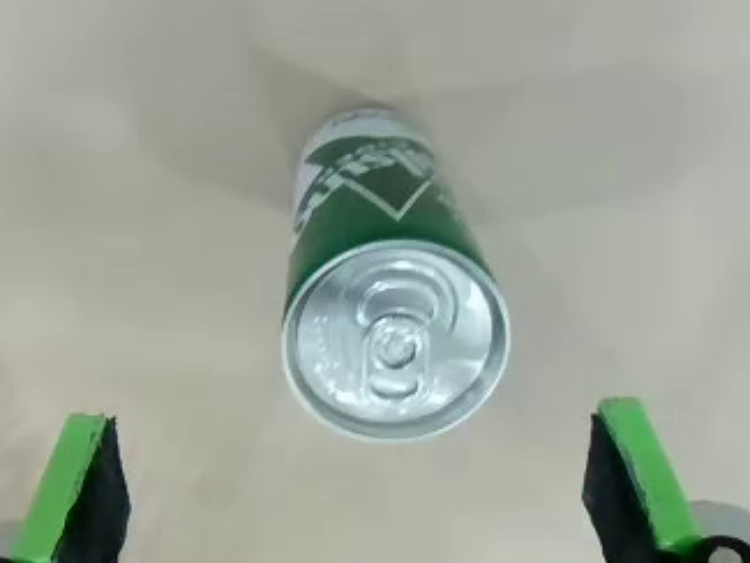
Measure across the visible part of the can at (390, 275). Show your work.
True size ≈ 4.7 cm
Opposite edges: (290, 268), (495, 283)
Size in pixels = √((495 − 290)² + (283 − 268)²) = 206 px
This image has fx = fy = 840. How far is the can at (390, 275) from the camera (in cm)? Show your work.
Depth = focal length × true size / size in pixels = 840 × 4.7 / 206 = 19.2 cm
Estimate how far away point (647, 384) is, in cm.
34.5
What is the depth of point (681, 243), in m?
0.323
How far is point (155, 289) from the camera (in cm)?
32.0
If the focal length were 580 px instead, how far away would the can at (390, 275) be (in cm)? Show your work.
Depth = focal length × true size / size in pixels = 580 × 4.7 / 206 = 13.2 cm
